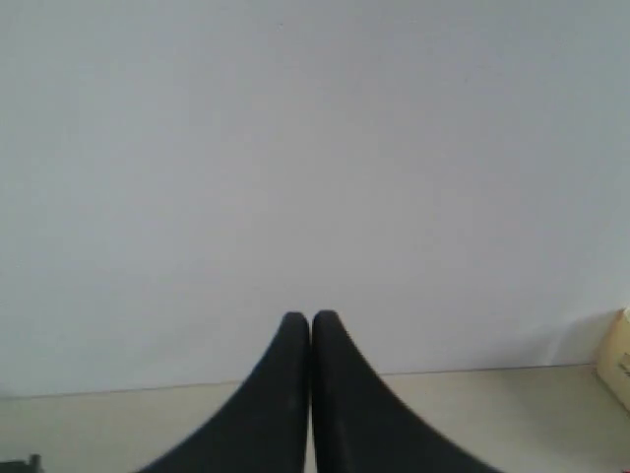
Distance of the spot at pixel column 96, row 254 from the lens?
It's 55.4cm away.

Please give distance of the spot at pixel column 96, row 254 from the spot at pixel column 66, row 283.
About 5.2cm.

Pick the nearer of the spot at pixel column 306, row 214 and the spot at pixel column 403, row 453.
The spot at pixel column 403, row 453 is nearer.

